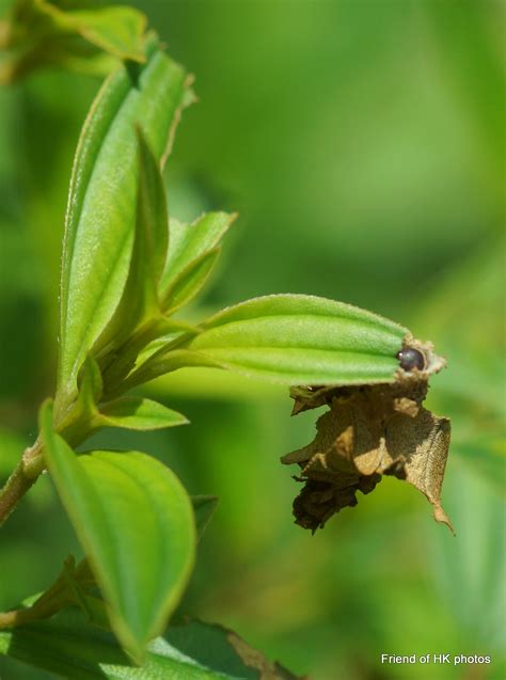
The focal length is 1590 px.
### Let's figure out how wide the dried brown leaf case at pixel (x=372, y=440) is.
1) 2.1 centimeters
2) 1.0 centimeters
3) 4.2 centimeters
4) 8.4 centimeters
1) 2.1 centimeters

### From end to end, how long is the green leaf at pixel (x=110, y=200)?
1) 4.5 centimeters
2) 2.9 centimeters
1) 4.5 centimeters

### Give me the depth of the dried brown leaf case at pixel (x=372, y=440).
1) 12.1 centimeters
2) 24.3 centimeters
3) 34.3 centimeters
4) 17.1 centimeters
4) 17.1 centimeters

